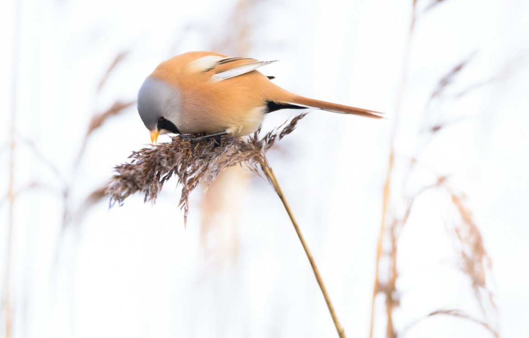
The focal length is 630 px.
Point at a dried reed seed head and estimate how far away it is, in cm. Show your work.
Position in the image: (190, 163)
Endpoints: (107, 187), (306, 114)
Apparent span = sqrt((306 - 107)^2 + (187 - 114)^2) = 212 px
Actual span ≈ 11.2 cm
Distance from the camera = focal length * actual span / apparent span = 630 * 11.2 / 212 = 33.3 cm
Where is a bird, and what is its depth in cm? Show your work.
Position in the image: (218, 98)
Endpoints: (137, 96), (381, 112)
Apparent span = sqrt((381 - 137)^2 + (112 - 96)^2) = 245 px
Actual span ≈ 15.3 cm
Distance from the camera = focal length * actual span / apparent span = 630 * 15.3 / 245 = 39.3 cm
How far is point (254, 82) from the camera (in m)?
0.409
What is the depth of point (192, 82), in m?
0.403
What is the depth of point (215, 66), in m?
0.414
